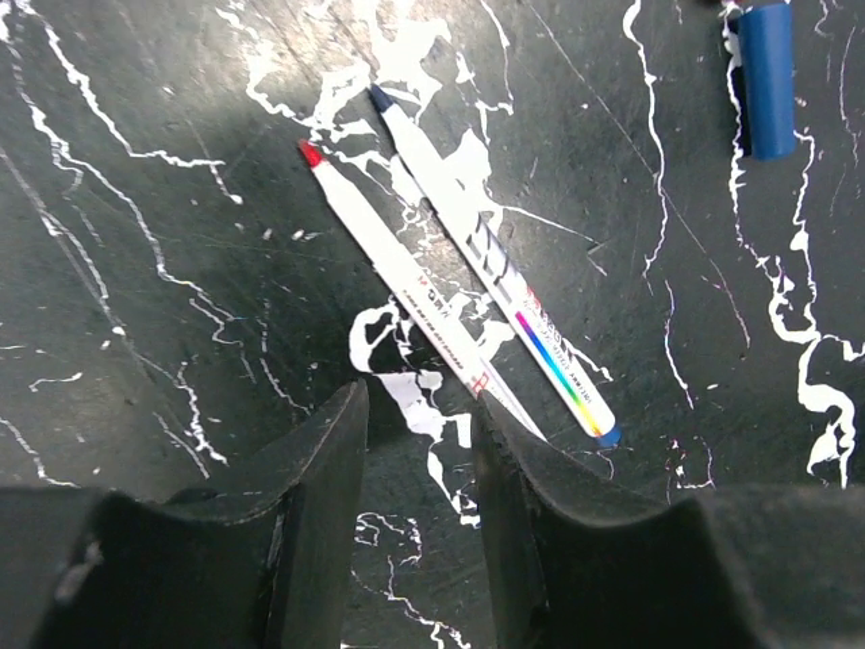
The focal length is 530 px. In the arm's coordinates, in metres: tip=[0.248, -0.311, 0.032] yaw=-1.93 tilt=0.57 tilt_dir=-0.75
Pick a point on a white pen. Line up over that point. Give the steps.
White pen: at (415, 291)
Spot straight below the gripper: (405, 373)
Gap right in the picture ≈ 0.002 m
Gap up in the picture ≈ 0.028 m
Picture right, in the arm's axes = (cos(yaw), sin(yaw)) = (cos(-1.93), sin(-1.93)) = (-0.352, -0.936)
Picture up, in the arm's axes = (-sin(yaw), cos(yaw)) = (0.936, -0.352)
Move = gap right × picture right + gap up × picture up = 0.002 × (-0.352, -0.936) + 0.028 × (0.936, -0.352) = (0.026, -0.012) m
Goal = tip + move = (0.248, -0.311) + (0.026, -0.012) = (0.274, -0.323) m
Distance to move = √(0.026² + (-0.012)²) = 0.029 m
Already lined up (within 0.02 m)? 0.029 ≥ 0.02, so no
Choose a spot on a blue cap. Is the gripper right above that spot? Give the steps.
Blue cap: at (764, 26)
Spot straight below the gripper: (405, 373)
Gap right in the picture ≈ 0.097 m
Gap up in the picture ≈ 0.097 m
Picture right, in the arm's axes = (cos(yaw), sin(yaw)) = (cos(-1.93), sin(-1.93)) = (-0.352, -0.936)
Picture up, in the arm's axes = (-sin(yaw), cos(yaw)) = (0.936, -0.352)
Move = gap right × picture right + gap up × picture up = 0.097 × (-0.352, -0.936) + 0.097 × (0.936, -0.352) = (0.057, -0.125) m
Goal = tip + move = (0.248, -0.311) + (0.057, -0.125) = (0.305, -0.436) m
Distance to move = √(0.057² + (-0.125)²) = 0.137 m
Lined up (within 0.02 m)? 0.137 ≥ 0.02, so no
